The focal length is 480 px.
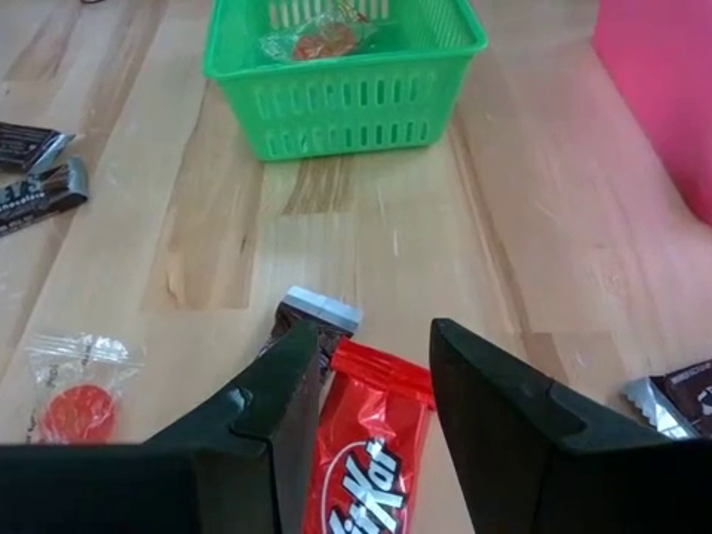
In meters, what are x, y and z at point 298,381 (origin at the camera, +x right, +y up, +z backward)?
(-0.009, -0.018, -0.074)

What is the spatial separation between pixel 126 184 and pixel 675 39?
0.829 feet

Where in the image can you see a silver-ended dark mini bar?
(312, 315)

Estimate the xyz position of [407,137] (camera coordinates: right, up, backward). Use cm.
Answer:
(2.4, 6.1, -22.6)

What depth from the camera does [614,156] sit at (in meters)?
0.229

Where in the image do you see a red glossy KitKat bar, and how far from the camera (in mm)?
(361, 454), 136 mm

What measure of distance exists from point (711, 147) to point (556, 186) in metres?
0.057

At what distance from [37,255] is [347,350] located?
14.6 cm

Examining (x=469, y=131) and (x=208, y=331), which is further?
(x=469, y=131)

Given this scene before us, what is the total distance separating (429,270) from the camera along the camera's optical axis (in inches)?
7.53

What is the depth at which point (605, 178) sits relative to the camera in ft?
0.723

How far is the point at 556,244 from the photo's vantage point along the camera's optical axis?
198mm

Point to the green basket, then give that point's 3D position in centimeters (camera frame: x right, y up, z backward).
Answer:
(343, 89), at (-0.5, 7.2, -19.6)

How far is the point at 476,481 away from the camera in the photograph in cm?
8.3

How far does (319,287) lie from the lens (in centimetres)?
18.8

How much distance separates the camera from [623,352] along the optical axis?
16.7cm

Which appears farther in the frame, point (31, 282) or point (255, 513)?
point (31, 282)

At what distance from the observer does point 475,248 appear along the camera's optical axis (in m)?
0.198

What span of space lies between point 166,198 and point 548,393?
197 mm

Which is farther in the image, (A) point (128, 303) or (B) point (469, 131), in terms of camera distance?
(B) point (469, 131)

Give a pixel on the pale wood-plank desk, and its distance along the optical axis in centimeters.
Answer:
[506,254], 19.6 centimeters
